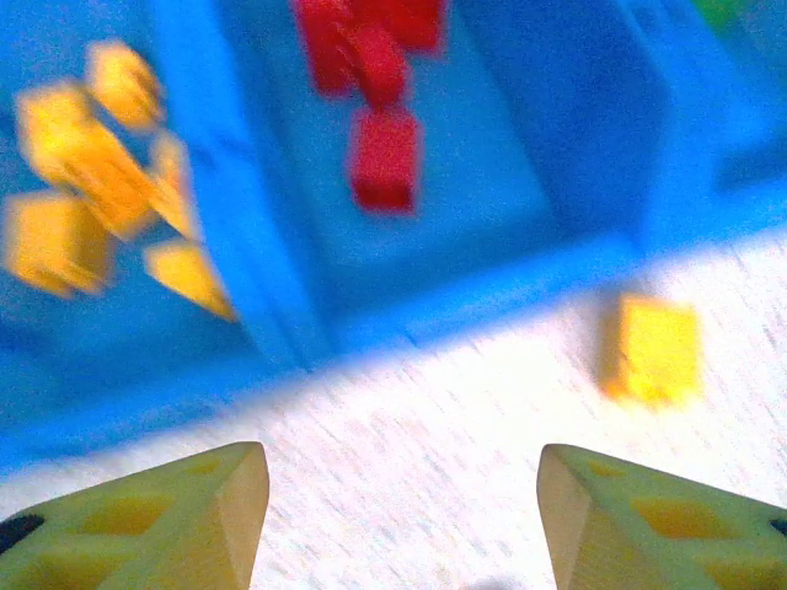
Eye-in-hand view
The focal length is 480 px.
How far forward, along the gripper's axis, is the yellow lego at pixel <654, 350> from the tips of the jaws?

~10.5 cm

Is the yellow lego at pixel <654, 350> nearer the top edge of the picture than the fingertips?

Yes

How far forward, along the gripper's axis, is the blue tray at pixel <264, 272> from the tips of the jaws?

~7.0 cm

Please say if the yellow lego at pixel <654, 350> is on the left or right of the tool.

Right

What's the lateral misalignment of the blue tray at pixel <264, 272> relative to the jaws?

4.3 cm left

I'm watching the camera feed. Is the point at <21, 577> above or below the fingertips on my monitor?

Below

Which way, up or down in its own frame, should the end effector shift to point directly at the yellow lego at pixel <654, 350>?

Down

